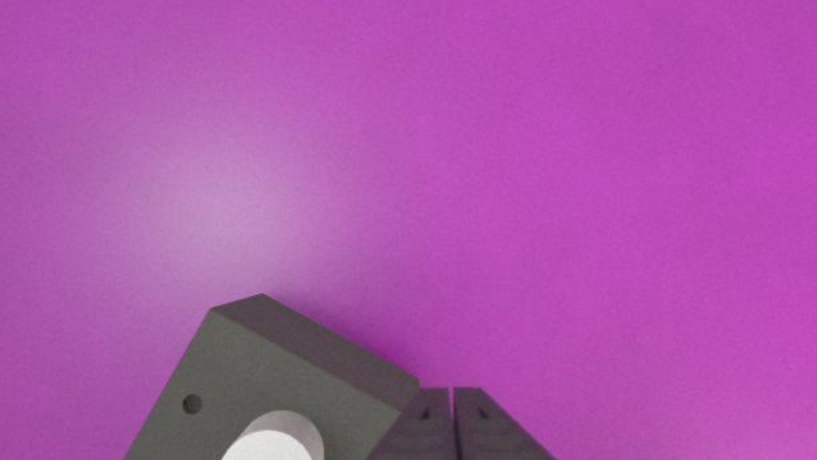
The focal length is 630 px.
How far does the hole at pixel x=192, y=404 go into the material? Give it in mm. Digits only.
4
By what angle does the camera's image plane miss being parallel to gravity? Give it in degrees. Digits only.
87
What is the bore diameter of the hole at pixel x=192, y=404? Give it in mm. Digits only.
6
